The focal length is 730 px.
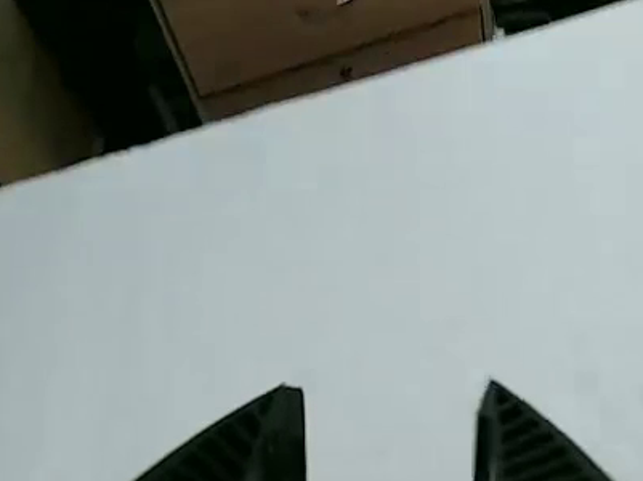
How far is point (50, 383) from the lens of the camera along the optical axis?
0.31 m

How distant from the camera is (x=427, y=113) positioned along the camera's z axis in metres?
0.39

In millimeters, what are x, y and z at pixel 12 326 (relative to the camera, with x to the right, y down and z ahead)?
(-144, 40, 340)

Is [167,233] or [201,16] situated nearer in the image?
[167,233]

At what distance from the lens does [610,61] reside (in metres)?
0.39

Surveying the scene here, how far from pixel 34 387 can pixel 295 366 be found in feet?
0.38

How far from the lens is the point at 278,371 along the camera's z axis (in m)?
0.29

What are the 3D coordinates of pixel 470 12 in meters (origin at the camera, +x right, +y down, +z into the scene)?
(0.273, -0.417, 1.364)

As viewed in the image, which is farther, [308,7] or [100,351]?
[308,7]

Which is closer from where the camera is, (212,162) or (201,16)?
(212,162)

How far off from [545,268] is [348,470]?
11.5cm

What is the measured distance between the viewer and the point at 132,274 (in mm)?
350

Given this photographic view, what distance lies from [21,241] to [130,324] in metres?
0.10

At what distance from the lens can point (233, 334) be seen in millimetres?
313

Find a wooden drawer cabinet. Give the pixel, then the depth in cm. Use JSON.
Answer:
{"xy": [310, 5], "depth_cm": 131.8}

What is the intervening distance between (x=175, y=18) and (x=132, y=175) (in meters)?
0.96

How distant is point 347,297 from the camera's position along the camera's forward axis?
0.31 metres

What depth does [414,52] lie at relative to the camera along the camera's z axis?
55.59 inches
